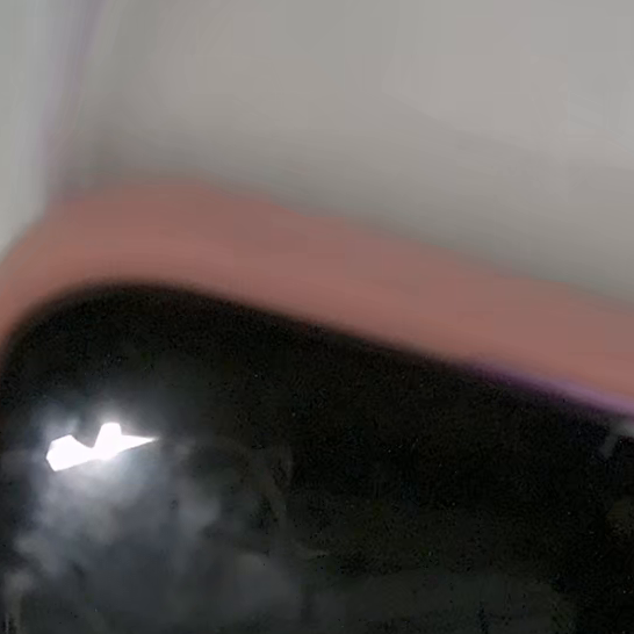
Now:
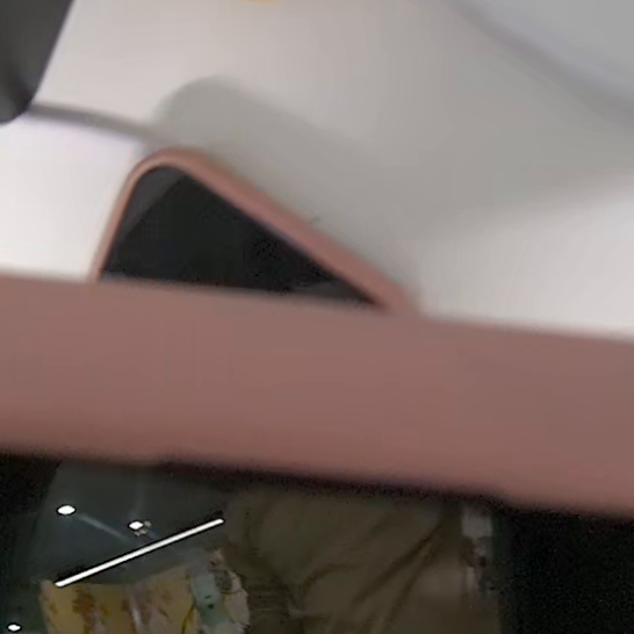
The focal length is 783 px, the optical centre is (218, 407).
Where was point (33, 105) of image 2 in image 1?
out of view
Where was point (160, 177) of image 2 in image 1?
out of view
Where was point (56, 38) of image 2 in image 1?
out of view
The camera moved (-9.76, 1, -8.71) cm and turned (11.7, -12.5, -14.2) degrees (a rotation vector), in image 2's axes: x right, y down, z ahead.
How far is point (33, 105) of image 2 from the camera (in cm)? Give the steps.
Same point in image 1: out of view, so can't triangulate
Estimated depth ≈ 19.4 cm
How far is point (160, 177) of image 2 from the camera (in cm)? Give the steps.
Same point in image 1: out of view, so can't triangulate
Estimated depth ≈ 17.2 cm
